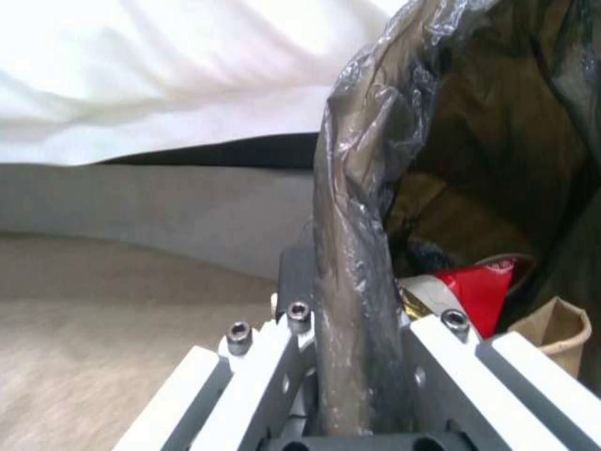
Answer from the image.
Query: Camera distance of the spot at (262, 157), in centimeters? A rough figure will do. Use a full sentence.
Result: Relative to the camera, the spot at (262, 157) sits at a depth of 42 centimeters.
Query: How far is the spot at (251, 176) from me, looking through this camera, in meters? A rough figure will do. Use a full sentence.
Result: The camera is separated from the spot at (251, 176) by 0.43 meters.
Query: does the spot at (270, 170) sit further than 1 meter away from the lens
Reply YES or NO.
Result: NO
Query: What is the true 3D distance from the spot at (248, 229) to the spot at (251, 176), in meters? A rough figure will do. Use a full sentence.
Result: As the crow flies, the spot at (248, 229) to the spot at (251, 176) is 0.07 meters.
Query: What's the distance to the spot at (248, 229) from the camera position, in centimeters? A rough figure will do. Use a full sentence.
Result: In camera coordinates, the spot at (248, 229) has a depth of 47 centimeters.
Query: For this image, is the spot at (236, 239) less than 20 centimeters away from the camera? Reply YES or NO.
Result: NO
